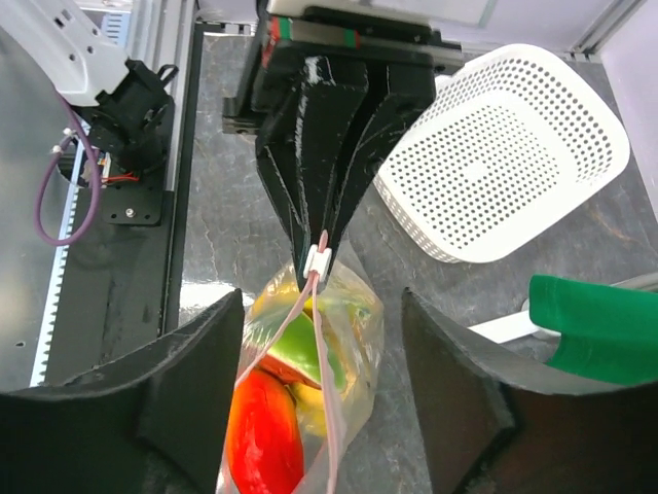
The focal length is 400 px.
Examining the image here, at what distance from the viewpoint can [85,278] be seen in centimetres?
47.2

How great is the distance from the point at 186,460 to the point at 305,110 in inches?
4.44

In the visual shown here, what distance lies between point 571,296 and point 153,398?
0.864 ft

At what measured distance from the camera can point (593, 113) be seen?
0.575m

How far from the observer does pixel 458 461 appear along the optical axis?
88 mm

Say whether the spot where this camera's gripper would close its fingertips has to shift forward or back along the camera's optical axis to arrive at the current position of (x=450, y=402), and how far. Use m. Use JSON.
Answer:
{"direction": "back", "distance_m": 0.057}

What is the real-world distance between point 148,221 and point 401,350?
0.351 m

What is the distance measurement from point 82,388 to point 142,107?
42.1 cm

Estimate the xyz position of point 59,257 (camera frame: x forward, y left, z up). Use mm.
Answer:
(476, 320, -12)

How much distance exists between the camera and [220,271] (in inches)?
19.65

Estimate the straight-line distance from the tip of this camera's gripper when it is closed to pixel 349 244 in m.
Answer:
0.386

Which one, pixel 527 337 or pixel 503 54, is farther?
pixel 503 54

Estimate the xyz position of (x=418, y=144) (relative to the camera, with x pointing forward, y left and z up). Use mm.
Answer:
(597, -137, 154)

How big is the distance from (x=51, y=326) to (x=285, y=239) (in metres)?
0.286

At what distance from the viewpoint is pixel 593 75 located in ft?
2.373

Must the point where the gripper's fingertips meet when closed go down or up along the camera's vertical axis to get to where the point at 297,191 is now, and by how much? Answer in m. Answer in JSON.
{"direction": "up", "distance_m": 0.049}

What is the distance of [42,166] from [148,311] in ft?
0.796

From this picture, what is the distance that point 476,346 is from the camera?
94 millimetres

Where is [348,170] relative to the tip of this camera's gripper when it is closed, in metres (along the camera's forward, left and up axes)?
(0.026, -0.011, 0.055)

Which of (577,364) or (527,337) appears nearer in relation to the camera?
(577,364)

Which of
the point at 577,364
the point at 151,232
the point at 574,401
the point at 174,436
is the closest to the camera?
the point at 574,401

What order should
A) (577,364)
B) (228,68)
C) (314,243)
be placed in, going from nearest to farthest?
1. (314,243)
2. (577,364)
3. (228,68)

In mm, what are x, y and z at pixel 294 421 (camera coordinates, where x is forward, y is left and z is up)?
(319, 26, -138)

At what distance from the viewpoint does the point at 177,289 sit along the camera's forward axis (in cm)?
48.7

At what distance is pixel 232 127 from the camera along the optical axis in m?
0.206

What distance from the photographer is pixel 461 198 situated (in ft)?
1.887
